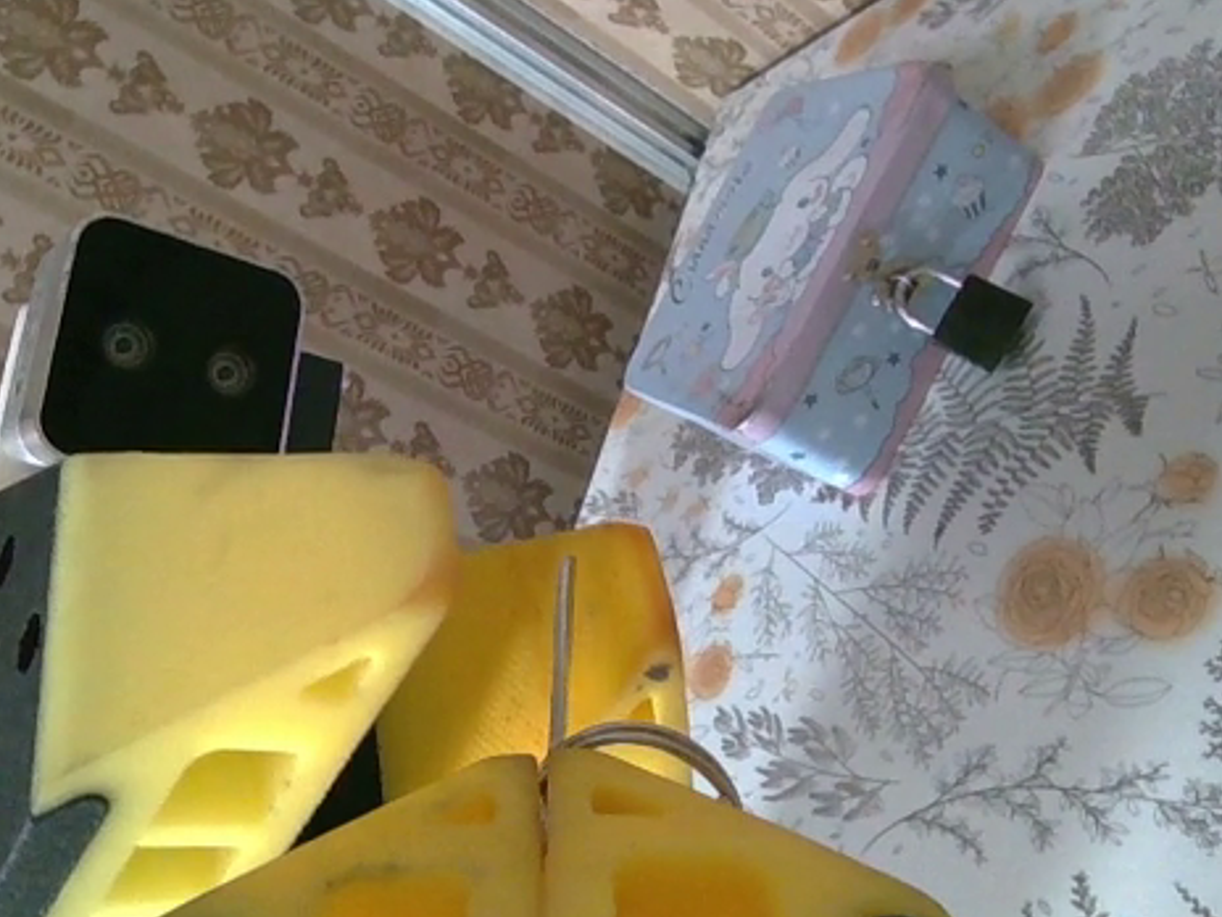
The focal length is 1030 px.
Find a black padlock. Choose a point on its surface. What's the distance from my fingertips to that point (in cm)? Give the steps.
Where the fingertips would meet: at (542, 810), depth: about 9.3 cm
Black padlock: at (986, 314), depth: about 41.0 cm
Forward = object depth - fingertip depth = 41.0 - 9.3 = 31.7 cm
Right of the fingertips: about 18.2 cm
Down from the fingertips: about -7.7 cm
Total distance = sqrt(forward^2 + right^2 + down^2) = sqrt(31.7^2 + 18.2^2 + (-7.7)^2) = 37.4 cm
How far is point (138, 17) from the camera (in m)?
0.677
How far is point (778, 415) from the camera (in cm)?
42.2
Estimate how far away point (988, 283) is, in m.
0.412
